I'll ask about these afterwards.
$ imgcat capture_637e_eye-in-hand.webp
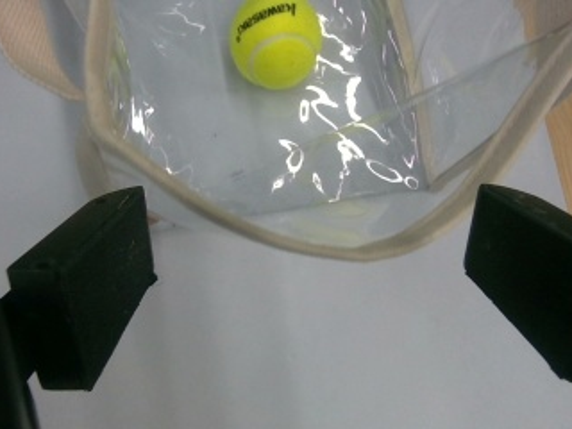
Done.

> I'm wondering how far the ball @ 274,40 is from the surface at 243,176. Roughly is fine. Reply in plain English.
The 3D distance between the surface at 243,176 and the ball @ 274,40 comes to 10 cm.
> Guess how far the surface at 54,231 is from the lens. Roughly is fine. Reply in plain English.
Relative to the camera, the surface at 54,231 sits at a depth of 8 cm.
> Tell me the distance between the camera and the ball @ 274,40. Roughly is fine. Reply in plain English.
The distance from the camera to the ball @ 274,40 is 26 cm.
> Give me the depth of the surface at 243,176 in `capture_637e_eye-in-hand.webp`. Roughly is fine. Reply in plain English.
The range from the camera to the surface at 243,176 in `capture_637e_eye-in-hand.webp` is 31 cm.
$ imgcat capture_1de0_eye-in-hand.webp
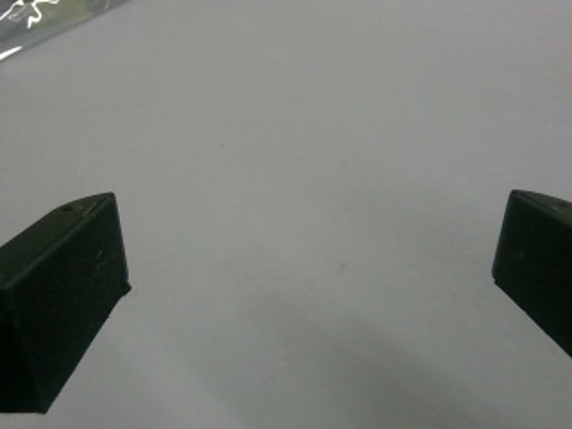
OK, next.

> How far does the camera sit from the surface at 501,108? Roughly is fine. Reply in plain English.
Measured from the camera, the surface at 501,108 is 21 cm away.
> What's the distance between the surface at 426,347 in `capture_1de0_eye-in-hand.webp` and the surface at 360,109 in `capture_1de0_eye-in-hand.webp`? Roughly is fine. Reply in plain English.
The real-world distance between the surface at 426,347 in `capture_1de0_eye-in-hand.webp` and the surface at 360,109 in `capture_1de0_eye-in-hand.webp` is approximately 14 cm.
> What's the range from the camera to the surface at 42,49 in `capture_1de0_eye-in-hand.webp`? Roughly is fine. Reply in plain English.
The distance between the lens and the surface at 42,49 in `capture_1de0_eye-in-hand.webp` is 33 cm.
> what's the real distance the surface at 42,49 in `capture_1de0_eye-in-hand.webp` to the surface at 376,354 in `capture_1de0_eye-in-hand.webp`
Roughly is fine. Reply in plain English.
The surface at 42,49 in `capture_1de0_eye-in-hand.webp` and the surface at 376,354 in `capture_1de0_eye-in-hand.webp` are 36 cm apart.
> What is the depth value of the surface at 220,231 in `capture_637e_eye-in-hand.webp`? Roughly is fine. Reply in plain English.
The surface at 220,231 in `capture_637e_eye-in-hand.webp` has a depth from the camera of 31 cm.
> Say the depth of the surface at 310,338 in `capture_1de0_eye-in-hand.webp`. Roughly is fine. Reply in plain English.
From the lens, the surface at 310,338 in `capture_1de0_eye-in-hand.webp` is about 14 cm away.
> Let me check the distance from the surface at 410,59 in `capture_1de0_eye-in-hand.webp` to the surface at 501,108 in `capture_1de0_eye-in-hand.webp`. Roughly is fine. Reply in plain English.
The 3D distance between the surface at 410,59 in `capture_1de0_eye-in-hand.webp` and the surface at 501,108 in `capture_1de0_eye-in-hand.webp` comes to 7 cm.
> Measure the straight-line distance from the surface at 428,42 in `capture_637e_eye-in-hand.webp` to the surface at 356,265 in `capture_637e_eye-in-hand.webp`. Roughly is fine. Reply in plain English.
Taking depth into account, the surface at 428,42 in `capture_637e_eye-in-hand.webp` and the surface at 356,265 in `capture_637e_eye-in-hand.webp` are 20 cm apart.
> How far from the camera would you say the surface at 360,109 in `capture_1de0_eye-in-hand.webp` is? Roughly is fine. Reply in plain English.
The scene depth at the surface at 360,109 in `capture_1de0_eye-in-hand.webp` is 22 cm.
